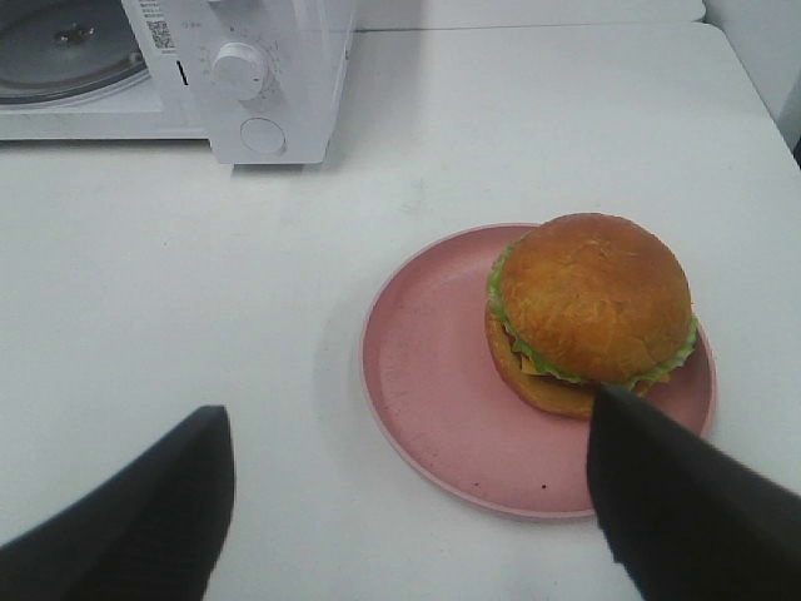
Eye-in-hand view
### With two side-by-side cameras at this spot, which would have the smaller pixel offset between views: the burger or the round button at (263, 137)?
the round button

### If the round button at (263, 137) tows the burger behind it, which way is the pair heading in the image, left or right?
left

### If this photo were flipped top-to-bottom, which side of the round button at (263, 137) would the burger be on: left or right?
right

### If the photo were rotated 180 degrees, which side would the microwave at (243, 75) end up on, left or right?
right

